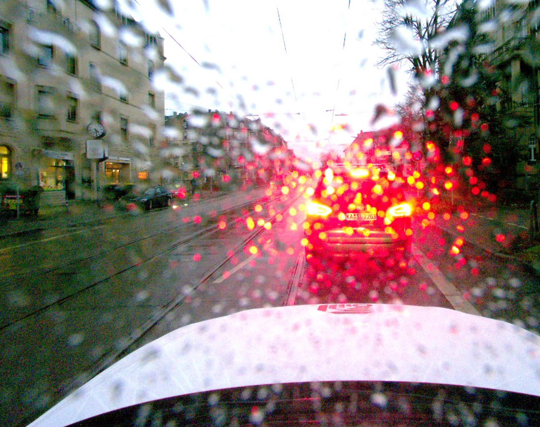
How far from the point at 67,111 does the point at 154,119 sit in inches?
544

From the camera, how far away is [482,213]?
1148 centimetres

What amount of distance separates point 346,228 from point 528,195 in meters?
13.8

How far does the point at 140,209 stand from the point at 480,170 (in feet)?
66.0

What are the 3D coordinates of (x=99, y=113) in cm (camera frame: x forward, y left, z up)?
(2974, 1312, 805)

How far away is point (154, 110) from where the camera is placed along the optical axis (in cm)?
3834

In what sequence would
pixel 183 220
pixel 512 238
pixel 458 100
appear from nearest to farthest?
pixel 512 238 < pixel 183 220 < pixel 458 100

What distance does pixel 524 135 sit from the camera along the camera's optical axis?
712 inches

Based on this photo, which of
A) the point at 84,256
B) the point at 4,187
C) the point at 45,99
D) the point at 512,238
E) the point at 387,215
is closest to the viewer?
the point at 387,215

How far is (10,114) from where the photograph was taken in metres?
22.3

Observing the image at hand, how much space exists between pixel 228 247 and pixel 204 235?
2.44 metres

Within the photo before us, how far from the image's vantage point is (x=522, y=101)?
2035 centimetres

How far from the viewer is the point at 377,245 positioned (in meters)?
5.07

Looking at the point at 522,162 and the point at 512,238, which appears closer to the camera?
the point at 512,238

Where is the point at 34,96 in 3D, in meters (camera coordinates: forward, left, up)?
(23.30, 13.83, 7.15)

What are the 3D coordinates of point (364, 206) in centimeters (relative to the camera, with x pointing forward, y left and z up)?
(509, -150, 11)

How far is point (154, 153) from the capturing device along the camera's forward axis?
126 ft

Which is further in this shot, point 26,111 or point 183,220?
point 26,111

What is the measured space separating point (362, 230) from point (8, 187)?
1930 cm

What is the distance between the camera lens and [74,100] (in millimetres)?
25359

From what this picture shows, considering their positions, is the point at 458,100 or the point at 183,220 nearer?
the point at 183,220

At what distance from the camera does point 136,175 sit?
1393 inches

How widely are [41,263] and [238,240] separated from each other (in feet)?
12.5
